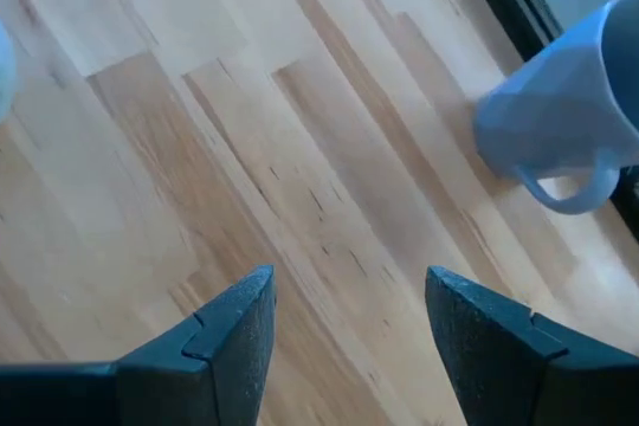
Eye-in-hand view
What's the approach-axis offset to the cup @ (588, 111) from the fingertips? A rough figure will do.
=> 10 centimetres.
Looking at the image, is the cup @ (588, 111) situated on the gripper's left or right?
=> Right.
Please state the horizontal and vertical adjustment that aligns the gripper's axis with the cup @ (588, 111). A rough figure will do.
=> Right 12 centimetres / up 4 centimetres.
